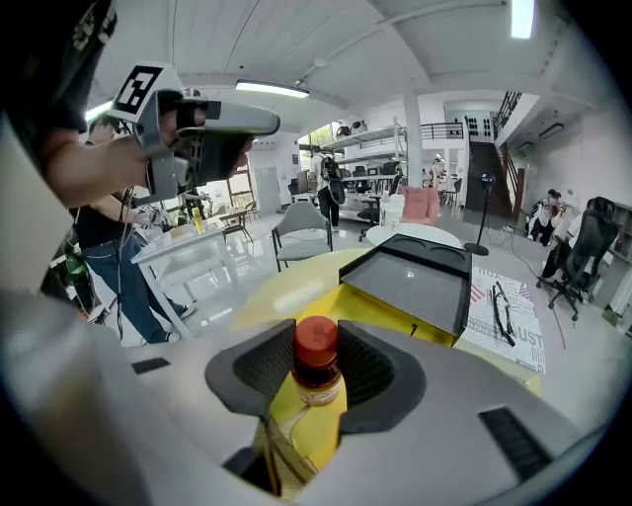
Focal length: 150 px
So how far away from us is the spot at <292, 132> in this picture? No need to be exact. Say it as you would aloud. -> Four hundred seven centimetres
Which is further into the scene, the spot at <268, 207> or the spot at <197, 225>? -> The spot at <268, 207>
Give the depth of the spot at <338, 260> relative to the camera. No need to be exact. Say it as you would aloud. -> Forty-five centimetres
Compare the depth of the spot at <249, 116> and the spot at <268, 149>. Which is farther? -> The spot at <268, 149>
Compute the depth of the spot at <187, 308> in camera coordinates. No need to be exact. Say it as you would aloud. -> One hundred twenty-seven centimetres
Work out how far the spot at <338, 260> is from the spot at <187, 308>. No need to be exact. Say it as you would aloud. -> One hundred eighty-two centimetres
What is the true 3D distance from the spot at <292, 132> to the spot at <268, 207>? No need to be exact. Say it as you would aloud. -> Two hundred eighty-seven centimetres
